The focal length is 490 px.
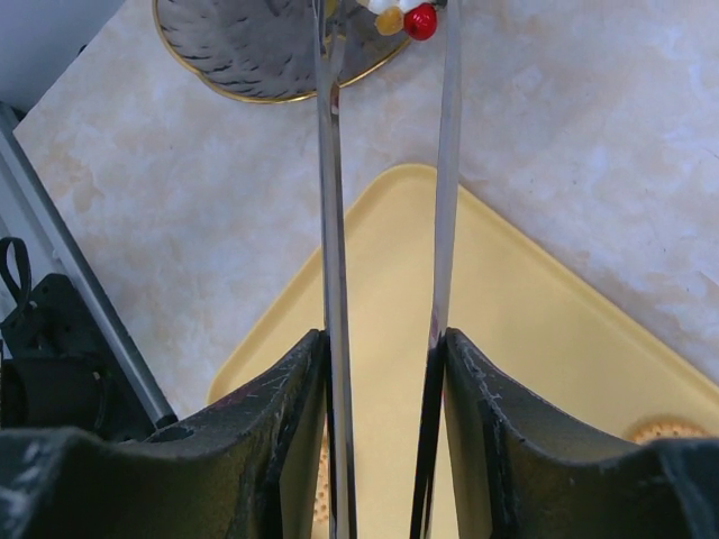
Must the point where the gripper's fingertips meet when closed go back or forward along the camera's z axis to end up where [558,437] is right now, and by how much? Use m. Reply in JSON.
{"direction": "back", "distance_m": 0.078}

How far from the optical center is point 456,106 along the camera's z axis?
292mm

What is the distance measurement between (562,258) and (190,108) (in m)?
0.289

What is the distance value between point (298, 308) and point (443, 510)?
0.484 feet

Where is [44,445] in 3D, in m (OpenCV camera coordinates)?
(-0.022, 0.012, 0.035)

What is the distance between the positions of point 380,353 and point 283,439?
21.3cm

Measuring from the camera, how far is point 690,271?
0.237 metres

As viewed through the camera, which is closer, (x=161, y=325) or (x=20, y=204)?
(x=161, y=325)

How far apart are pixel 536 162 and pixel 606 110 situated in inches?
1.86

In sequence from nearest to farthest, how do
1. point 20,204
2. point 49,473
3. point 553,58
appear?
point 49,473 < point 553,58 < point 20,204

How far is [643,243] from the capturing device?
0.810 ft

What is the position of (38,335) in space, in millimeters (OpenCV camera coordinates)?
(-238, 49, 379)

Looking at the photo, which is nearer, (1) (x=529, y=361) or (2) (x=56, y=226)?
(1) (x=529, y=361)

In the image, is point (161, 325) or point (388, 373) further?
point (161, 325)

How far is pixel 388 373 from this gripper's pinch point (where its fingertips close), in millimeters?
146

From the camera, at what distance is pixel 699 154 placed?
0.794 ft

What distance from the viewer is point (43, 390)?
31.2 cm

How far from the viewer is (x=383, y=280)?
0.972 feet

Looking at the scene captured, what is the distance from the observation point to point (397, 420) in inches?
11.12

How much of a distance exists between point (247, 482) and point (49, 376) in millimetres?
318

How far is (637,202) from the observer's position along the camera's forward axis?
25.1 centimetres

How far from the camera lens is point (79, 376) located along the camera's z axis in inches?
13.27

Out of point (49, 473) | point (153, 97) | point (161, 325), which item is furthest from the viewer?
point (153, 97)

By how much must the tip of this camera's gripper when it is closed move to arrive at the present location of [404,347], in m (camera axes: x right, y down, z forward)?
(0.019, 0.025, 0.138)

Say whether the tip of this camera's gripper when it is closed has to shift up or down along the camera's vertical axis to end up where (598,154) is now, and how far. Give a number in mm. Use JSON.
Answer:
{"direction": "up", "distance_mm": 86}

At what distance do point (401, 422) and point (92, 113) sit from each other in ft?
1.148

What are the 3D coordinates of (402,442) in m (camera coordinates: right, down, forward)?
(0.025, 0.101, 0.280)
